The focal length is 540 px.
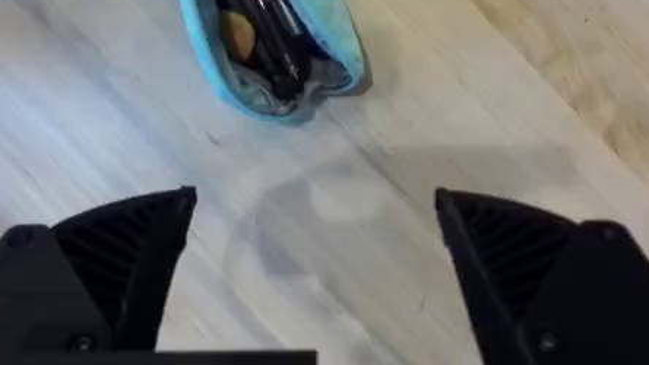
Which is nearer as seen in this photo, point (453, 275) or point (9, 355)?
point (9, 355)

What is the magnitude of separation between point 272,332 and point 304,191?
113mm

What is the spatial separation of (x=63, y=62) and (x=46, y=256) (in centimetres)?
32.7

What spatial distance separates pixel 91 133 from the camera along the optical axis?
1.361 ft

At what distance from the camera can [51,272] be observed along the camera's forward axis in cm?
13.0

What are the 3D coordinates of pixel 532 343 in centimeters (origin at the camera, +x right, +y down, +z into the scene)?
(4.0, 3.1, 10.6)

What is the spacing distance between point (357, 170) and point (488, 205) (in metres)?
0.256

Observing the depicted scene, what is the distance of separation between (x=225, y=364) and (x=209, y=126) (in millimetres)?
326

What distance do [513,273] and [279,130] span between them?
0.296m

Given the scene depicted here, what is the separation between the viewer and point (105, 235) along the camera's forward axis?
0.151 metres

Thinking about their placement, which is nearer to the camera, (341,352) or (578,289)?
(578,289)

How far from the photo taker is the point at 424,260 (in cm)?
41.2

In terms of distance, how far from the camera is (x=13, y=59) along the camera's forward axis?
16.23 inches

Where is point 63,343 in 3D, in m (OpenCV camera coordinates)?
(-0.054, 0.034, 0.112)

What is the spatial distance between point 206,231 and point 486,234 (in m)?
0.307

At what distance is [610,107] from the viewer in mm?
395

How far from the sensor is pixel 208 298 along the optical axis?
0.423 m

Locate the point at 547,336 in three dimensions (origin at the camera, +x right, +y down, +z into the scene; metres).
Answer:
(0.044, 0.030, 0.108)

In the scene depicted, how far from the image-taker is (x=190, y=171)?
41.4cm

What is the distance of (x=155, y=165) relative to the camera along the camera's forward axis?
16.33 inches

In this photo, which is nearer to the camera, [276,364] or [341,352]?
[276,364]
